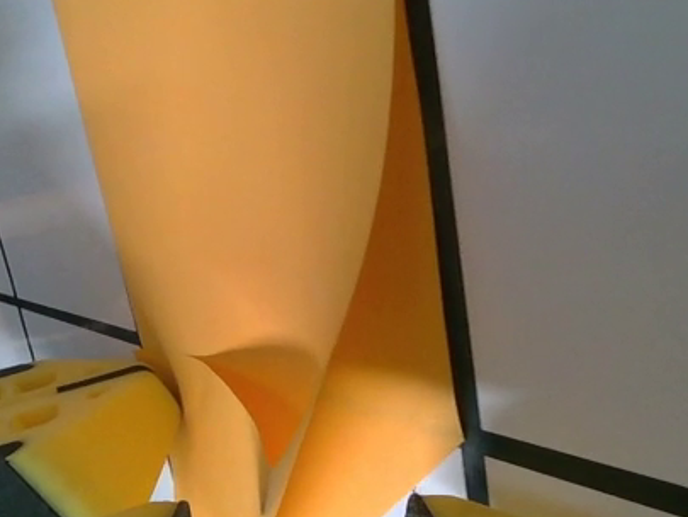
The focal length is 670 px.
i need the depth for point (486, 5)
Approximately 77 millimetres.

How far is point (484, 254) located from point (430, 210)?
Approximately 9 millimetres.

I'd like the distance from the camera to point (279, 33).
Approximately 101 millimetres.

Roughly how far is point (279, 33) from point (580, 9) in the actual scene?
Approximately 46 millimetres.

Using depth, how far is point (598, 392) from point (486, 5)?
Approximately 46 millimetres.

